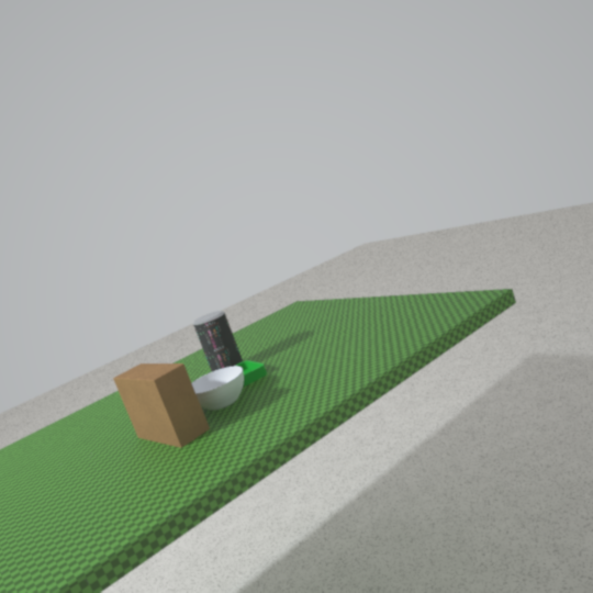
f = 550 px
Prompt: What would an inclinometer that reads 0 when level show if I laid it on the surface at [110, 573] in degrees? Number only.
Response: 90

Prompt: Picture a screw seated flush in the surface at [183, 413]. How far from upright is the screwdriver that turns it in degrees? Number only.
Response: 90

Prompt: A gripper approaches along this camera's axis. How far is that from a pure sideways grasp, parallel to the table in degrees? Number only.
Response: 11

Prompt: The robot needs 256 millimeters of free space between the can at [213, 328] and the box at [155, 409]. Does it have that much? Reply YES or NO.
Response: NO

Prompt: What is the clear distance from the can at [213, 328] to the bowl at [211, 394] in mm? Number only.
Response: 80

